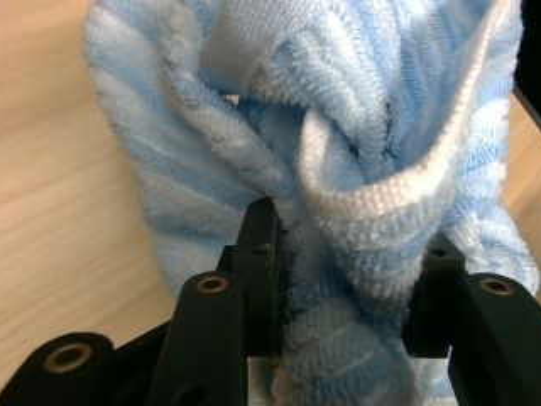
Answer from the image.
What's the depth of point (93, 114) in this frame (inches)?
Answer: Around 8.9 in.
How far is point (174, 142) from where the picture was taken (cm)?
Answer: Around 11.1 cm.
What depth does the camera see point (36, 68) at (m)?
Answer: Around 0.222 m.
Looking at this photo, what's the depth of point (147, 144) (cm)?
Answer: Around 11.2 cm.
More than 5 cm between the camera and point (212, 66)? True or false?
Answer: True.
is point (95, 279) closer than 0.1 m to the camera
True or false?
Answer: False.
